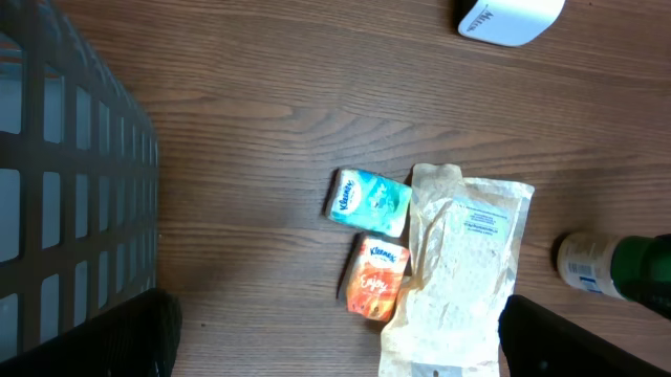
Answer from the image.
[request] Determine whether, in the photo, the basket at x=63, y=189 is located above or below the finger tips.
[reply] In the photo, the basket at x=63, y=189 is above the finger tips.
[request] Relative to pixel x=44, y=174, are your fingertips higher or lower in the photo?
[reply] The fingertips are lower in the photo.
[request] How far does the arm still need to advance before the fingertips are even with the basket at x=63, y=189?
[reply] Something like 4.4 centimetres.
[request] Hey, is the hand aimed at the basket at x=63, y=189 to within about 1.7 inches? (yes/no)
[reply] No.
